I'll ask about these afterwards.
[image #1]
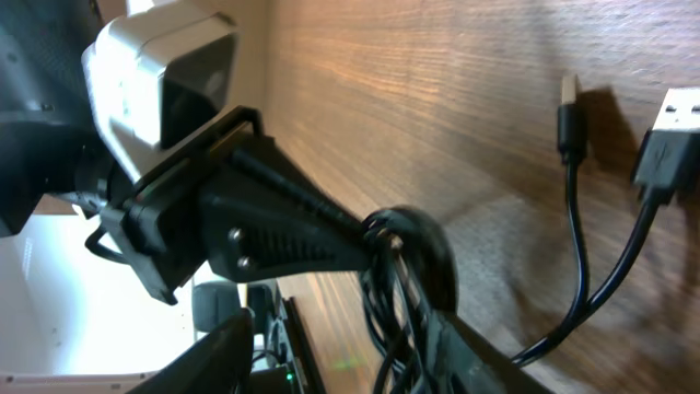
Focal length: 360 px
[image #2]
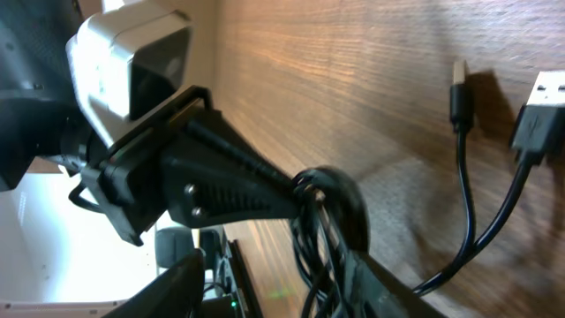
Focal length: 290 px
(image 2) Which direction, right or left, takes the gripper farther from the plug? left
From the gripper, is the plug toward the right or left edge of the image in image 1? right
